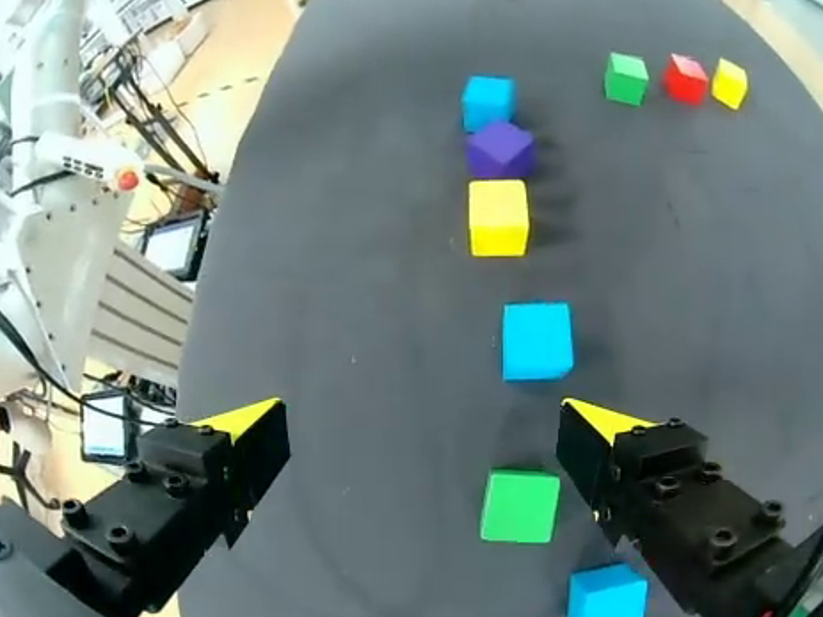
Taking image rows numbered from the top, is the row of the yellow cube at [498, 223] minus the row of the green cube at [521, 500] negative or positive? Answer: Negative
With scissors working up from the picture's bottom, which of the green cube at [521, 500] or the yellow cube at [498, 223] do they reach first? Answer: The green cube
